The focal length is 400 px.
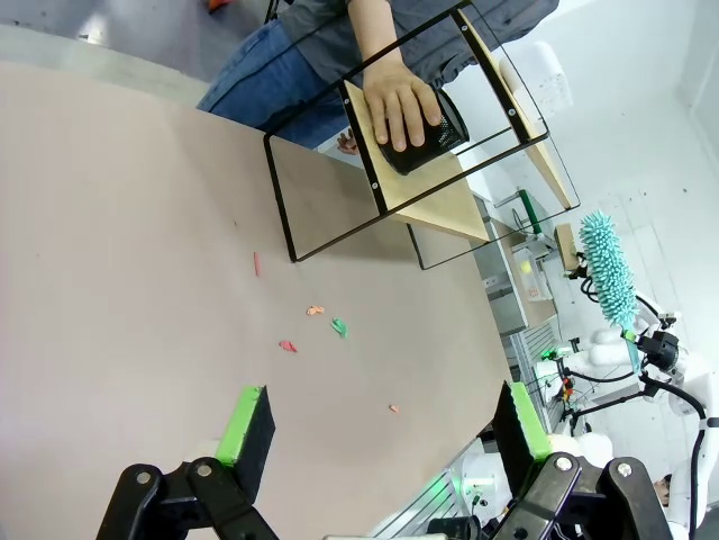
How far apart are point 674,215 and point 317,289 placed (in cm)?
365.6

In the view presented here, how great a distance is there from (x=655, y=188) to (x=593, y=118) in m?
0.861

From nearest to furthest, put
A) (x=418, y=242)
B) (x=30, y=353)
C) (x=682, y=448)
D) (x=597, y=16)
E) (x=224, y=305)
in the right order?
(x=30, y=353)
(x=224, y=305)
(x=418, y=242)
(x=597, y=16)
(x=682, y=448)

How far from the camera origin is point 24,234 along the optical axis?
27.5cm

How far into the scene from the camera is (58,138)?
326mm

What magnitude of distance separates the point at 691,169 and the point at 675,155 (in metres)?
0.198

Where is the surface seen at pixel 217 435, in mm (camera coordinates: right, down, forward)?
(-155, 149, 382)

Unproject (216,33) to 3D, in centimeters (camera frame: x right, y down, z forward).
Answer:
(-76.8, -130.6, 167.0)

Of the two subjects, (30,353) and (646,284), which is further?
(646,284)

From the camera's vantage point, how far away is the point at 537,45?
386 mm

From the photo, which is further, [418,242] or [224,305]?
[418,242]

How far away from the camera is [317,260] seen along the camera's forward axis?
0.630 meters

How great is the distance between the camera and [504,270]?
2.385 meters

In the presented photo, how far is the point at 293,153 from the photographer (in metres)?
0.681

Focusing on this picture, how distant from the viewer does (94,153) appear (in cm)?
36.4

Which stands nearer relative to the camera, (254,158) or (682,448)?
(254,158)

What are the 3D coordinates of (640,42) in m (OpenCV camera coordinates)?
(2.101, -1.913, 2.182)

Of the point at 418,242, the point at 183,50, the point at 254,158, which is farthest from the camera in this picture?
the point at 183,50

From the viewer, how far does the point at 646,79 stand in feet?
8.519

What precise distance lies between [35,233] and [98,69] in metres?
1.230

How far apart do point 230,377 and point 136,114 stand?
0.353 meters

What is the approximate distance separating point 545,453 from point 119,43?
5.788ft

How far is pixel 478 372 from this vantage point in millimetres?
1016
